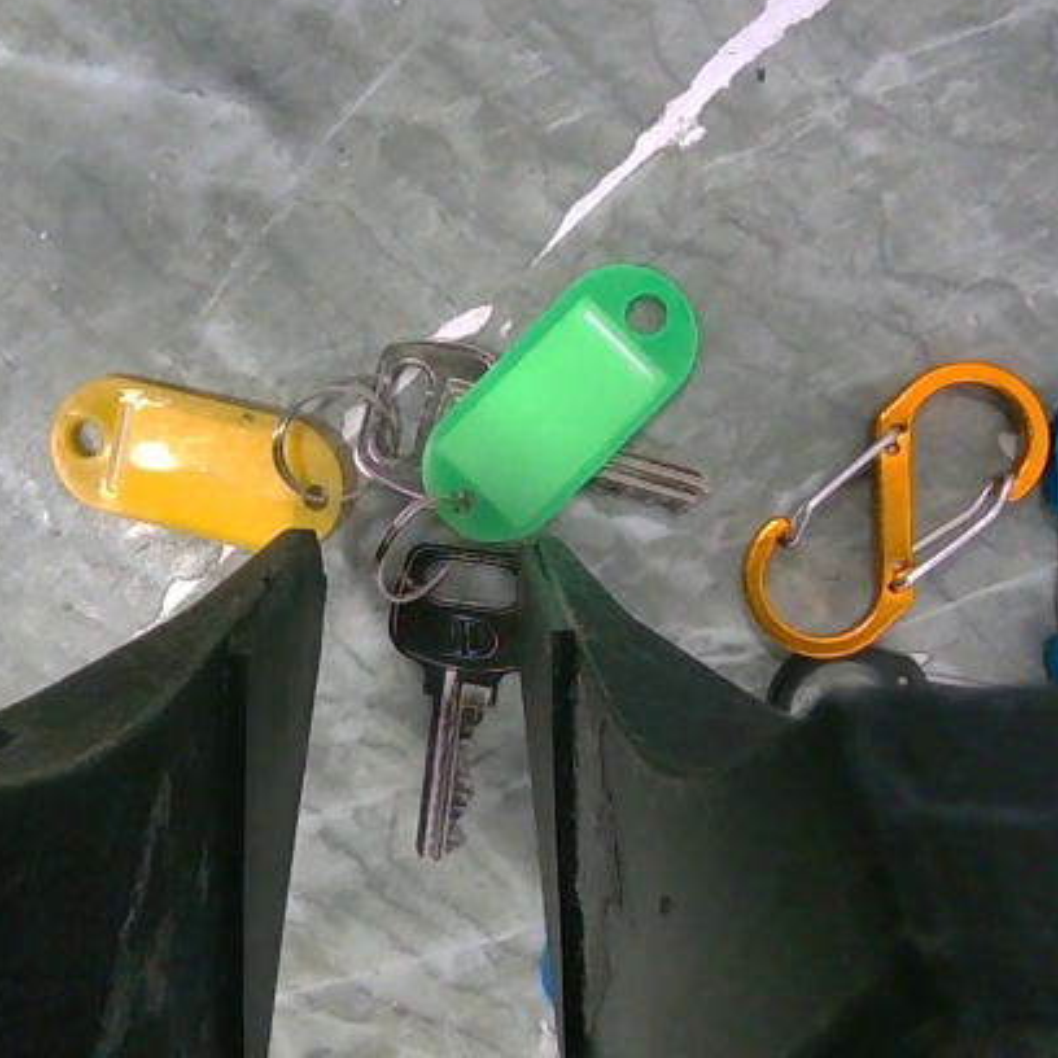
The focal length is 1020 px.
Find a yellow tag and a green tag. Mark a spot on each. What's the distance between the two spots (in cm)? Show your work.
Yellow tag: at (185, 465), depth ≈ 16.1 cm
Green tag: at (556, 405), depth ≈ 15.3 cm
Difference across the image ≈ 5.8 cm
Depth difference = 16.1 - 15.3 = 0.8 cm
Total distance = √(difference across the image² + depth difference²) = √(5.8² + 0.8²) = 5.9 cm
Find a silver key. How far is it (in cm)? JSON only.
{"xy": [452, 683], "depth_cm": 16.2}
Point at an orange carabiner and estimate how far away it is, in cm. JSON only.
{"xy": [898, 509], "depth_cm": 14.6}
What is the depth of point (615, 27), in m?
0.15
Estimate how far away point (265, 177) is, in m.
0.16
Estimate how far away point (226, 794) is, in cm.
9.3
